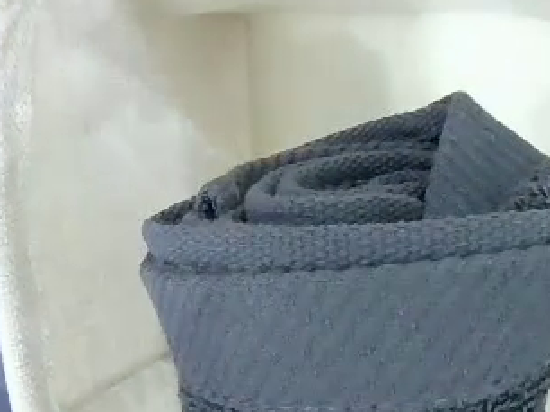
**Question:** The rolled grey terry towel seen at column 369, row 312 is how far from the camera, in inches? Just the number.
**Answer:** 3.0

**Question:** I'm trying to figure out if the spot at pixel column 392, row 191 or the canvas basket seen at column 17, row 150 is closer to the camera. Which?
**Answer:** spot at pixel column 392, row 191

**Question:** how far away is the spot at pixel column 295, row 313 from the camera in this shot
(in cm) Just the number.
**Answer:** 7.9

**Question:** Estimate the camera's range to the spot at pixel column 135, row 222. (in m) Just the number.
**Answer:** 0.192

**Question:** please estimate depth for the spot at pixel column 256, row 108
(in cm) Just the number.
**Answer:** 25.0

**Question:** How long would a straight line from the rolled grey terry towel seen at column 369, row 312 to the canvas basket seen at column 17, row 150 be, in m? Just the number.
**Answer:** 0.106

